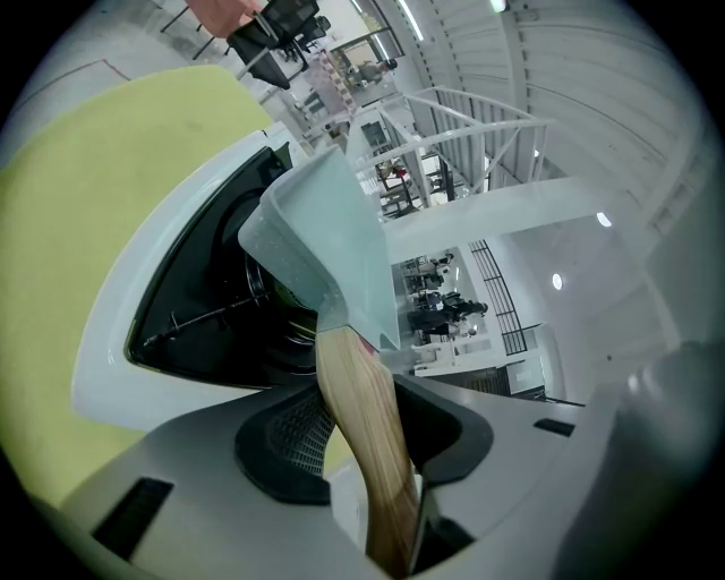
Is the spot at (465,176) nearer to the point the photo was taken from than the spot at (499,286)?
yes
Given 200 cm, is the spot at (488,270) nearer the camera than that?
no
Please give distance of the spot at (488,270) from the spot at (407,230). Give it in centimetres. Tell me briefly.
Around 611.9 cm.
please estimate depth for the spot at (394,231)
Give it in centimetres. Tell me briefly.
About 111.7 cm from the camera.
